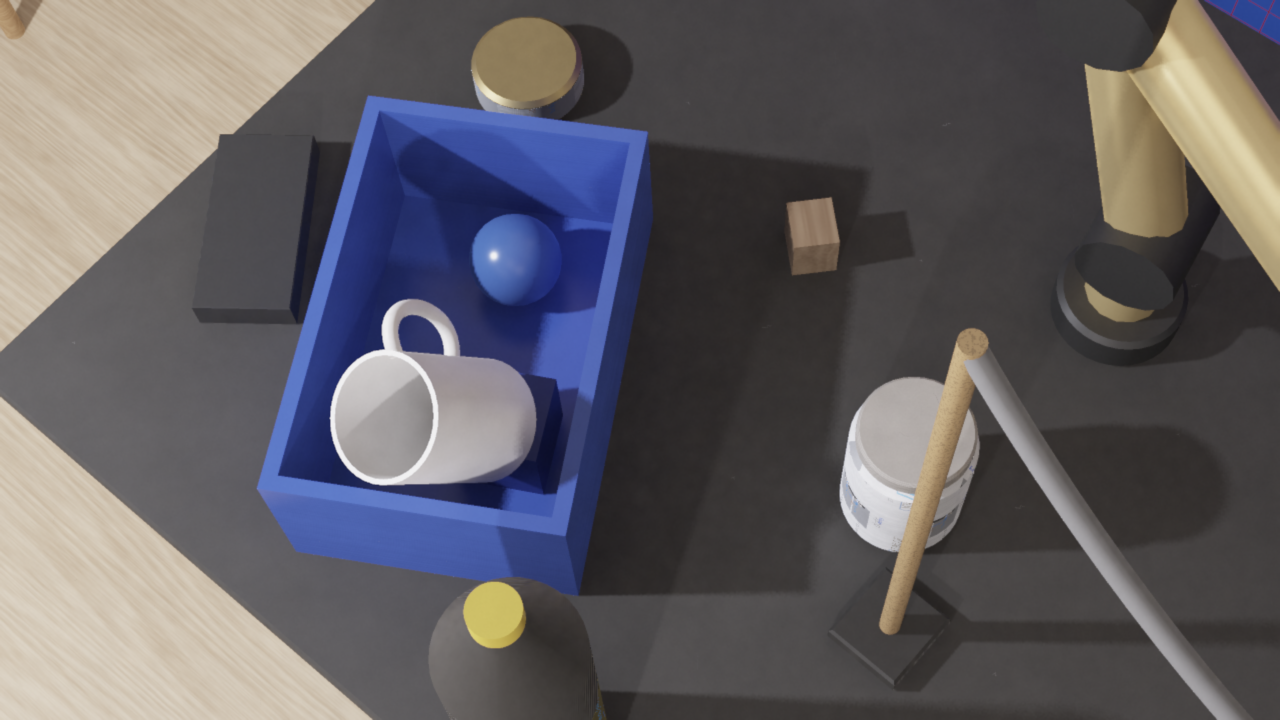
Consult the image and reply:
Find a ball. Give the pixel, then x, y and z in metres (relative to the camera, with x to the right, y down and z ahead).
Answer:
(515, 259), at (-0.088, -0.071, 1.280)

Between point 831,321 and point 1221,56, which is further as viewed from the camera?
point 831,321

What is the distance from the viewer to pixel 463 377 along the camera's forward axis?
1132mm

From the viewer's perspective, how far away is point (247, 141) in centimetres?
137.8

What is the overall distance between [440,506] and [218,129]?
1408 millimetres

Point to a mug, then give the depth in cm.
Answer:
(402,411), 119.3 cm

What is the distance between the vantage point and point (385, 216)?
1331 mm

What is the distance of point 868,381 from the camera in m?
1.302

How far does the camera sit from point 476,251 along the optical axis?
4.244ft

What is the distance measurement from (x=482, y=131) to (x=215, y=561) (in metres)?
0.353

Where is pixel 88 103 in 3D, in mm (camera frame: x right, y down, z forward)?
(-743, -346, 2447)

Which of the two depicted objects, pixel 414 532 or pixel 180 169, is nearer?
pixel 414 532

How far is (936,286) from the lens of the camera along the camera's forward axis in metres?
1.332

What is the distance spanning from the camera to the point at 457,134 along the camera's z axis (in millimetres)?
1284

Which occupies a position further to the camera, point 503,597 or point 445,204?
point 445,204

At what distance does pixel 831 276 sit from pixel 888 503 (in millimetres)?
232

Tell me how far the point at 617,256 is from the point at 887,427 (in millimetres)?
214

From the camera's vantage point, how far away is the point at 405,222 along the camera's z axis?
4.491ft

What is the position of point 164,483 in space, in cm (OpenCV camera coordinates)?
(-33.7, 8.8, 128.8)
